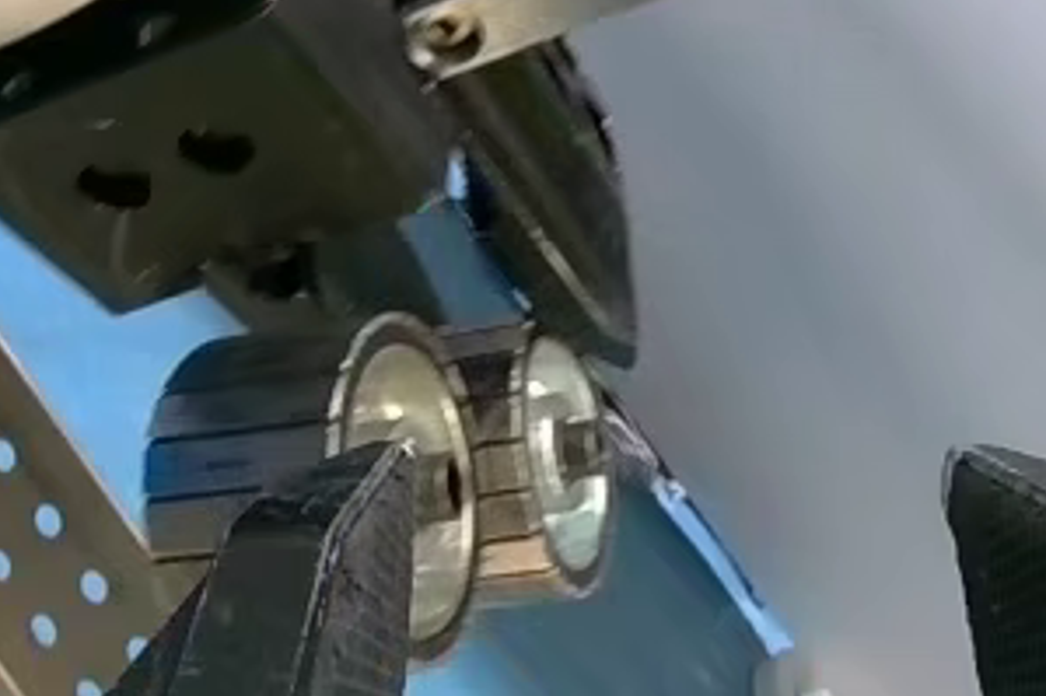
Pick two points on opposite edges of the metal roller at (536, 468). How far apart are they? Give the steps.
Real span ≈ 3.0 cm
Edges: (519, 327), (553, 595)
Apparent span = √((553 - 519)² + (595 - 327)²) = 270 px
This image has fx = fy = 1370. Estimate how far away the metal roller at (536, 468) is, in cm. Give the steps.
Distance = focal length × real span / apparent span = 1370 × 3.0 / 270 = 15.2 cm
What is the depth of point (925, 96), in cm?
53.2
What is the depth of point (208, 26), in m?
0.107
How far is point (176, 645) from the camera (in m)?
0.074
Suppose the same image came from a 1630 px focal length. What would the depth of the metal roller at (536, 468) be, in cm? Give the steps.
Distance = focal length × real span / apparent span = 1630 × 3.0 / 270 = 18.1 cm
